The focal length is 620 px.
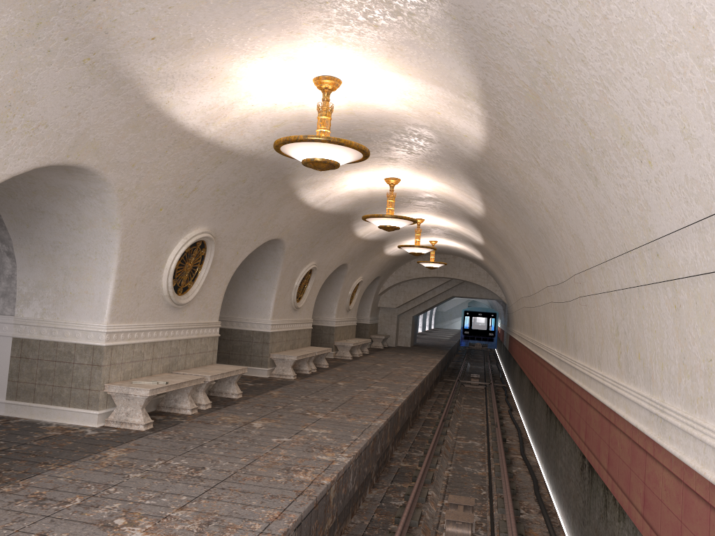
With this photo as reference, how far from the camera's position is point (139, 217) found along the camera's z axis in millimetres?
7457

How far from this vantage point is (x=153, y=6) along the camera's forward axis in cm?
474

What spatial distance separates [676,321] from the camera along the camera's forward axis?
3.47 meters

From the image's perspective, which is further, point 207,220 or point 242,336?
point 242,336

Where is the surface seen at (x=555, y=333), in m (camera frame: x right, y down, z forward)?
(3.01, 1.00, 9.42)

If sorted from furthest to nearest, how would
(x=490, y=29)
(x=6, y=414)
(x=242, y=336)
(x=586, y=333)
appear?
(x=242, y=336) > (x=6, y=414) > (x=586, y=333) > (x=490, y=29)

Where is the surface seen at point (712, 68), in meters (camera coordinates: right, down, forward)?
(1.26, -0.71, 2.20)

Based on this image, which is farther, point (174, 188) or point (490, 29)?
point (174, 188)

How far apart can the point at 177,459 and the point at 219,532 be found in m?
2.01

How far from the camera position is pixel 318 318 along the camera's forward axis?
19.3m

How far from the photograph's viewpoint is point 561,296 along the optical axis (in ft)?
27.0

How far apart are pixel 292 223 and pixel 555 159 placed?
7453 mm

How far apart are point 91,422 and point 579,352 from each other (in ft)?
19.1

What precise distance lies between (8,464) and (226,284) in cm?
537

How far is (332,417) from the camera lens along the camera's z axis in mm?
9181

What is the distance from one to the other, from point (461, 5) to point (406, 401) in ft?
29.2

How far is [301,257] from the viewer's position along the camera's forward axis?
13.9 m

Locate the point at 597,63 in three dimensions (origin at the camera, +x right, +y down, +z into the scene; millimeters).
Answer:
(1211, -1031, 3127)

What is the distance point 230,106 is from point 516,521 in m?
6.39

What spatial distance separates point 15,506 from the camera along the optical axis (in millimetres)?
4632

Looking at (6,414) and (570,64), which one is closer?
(570,64)

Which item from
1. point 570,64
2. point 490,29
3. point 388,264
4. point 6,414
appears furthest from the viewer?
point 388,264

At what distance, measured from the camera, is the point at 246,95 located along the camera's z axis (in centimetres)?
666
